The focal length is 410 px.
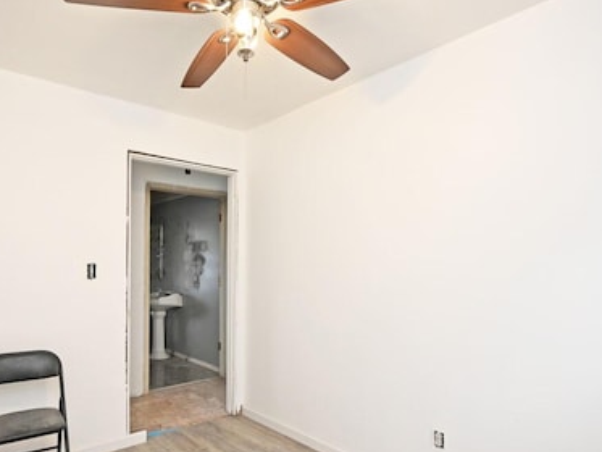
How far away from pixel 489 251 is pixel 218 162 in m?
2.20

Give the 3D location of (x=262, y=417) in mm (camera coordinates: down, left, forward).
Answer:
(1599, 339, 3242)

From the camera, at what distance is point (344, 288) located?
9.12 feet

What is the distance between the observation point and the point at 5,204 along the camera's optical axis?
7.51 ft

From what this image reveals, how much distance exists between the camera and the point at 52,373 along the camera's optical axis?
221 cm

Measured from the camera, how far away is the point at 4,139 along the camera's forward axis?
7.63 feet

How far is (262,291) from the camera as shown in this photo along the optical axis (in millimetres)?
3397

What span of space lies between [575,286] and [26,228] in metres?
2.92

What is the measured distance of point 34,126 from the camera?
96.7 inches

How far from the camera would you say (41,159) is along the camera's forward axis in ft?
8.07

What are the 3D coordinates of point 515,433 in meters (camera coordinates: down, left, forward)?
(1.00, -1.00, 2.00)

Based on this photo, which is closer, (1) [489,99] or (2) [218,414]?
(1) [489,99]

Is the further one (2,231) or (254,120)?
(254,120)

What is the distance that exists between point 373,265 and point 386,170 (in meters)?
0.59

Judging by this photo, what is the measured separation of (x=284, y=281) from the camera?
10.5ft

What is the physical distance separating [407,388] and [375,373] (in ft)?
0.74

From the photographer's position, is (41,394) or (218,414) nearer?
(41,394)

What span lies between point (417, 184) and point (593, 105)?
820mm

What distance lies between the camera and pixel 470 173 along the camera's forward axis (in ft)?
7.44

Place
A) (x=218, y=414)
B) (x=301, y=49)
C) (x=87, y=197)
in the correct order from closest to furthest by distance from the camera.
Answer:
1. (x=301, y=49)
2. (x=87, y=197)
3. (x=218, y=414)

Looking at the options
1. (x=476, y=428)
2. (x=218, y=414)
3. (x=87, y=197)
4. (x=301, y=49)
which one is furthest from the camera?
(x=218, y=414)

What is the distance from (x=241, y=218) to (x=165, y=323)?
267 cm

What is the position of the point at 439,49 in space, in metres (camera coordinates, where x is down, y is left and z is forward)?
(-0.93, -0.72, 2.42)
